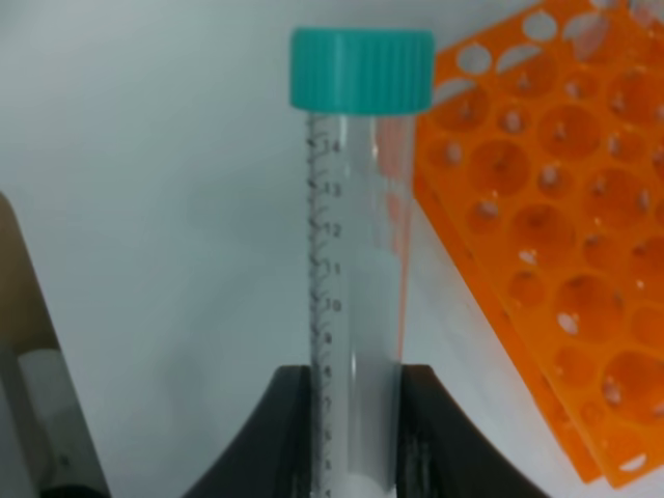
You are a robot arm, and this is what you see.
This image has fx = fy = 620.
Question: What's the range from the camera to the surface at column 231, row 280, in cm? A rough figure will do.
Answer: Around 34 cm.

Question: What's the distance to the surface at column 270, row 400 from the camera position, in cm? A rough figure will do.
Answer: The surface at column 270, row 400 sits about 10 cm away.

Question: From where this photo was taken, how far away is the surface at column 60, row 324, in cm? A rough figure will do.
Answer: Close to 35 cm.

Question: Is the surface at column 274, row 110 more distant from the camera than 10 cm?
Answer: yes

